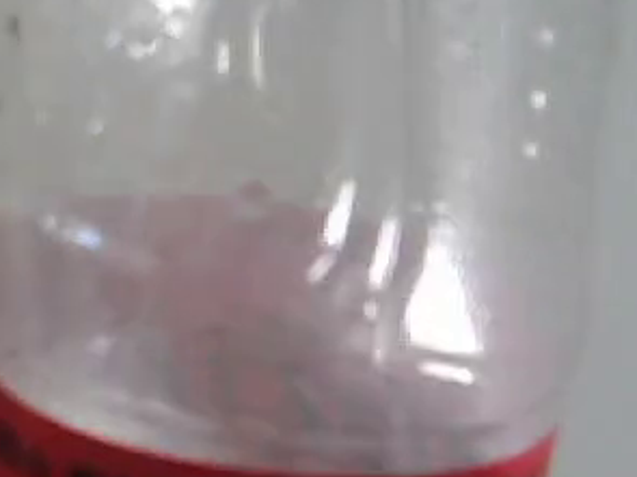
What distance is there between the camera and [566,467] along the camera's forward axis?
0.425 meters

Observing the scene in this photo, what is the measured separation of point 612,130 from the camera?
0.359 meters

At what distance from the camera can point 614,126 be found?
1.172 ft

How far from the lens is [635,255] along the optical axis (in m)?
0.371
